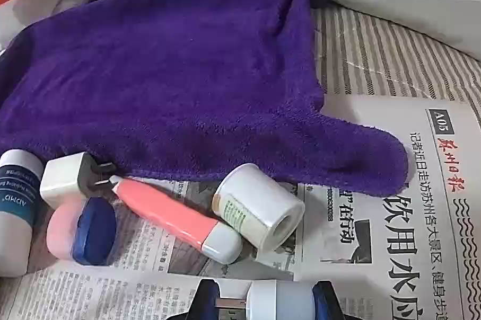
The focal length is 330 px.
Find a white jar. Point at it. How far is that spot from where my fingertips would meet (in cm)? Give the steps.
Where the fingertips would meet: pixel (269, 296), depth ≈ 12.9 cm
White jar: pixel (260, 207), depth ≈ 13.5 cm
Forward = object depth − fingertip depth = 13.5 − 12.9 = 0.6 cm
Right of the fingertips ≈ -0.4 cm
Down from the fingertips ≈ -3.6 cm
Straight-line distance = √(forward² + right² + down²) = √(0.6² + (-0.4)² + (-3.6)²) = 3.7 cm
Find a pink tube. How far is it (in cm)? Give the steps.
Position in the image: (175, 218)
Edge pixels: (169, 233), (186, 204)
Apparent size = √((186 − 169)² + (233 − 204)²) = 34 px
Real size ≈ 1.6 cm
Depth = focal length × real size ÷ apparent size = 330 × 1.6 ÷ 34 = 15.5 cm
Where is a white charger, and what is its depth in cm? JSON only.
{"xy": [69, 180], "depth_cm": 15.4}
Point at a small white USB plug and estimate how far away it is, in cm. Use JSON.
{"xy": [278, 313], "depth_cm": 10.4}
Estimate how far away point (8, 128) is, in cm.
22.0
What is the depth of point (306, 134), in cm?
14.2
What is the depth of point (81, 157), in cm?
16.1
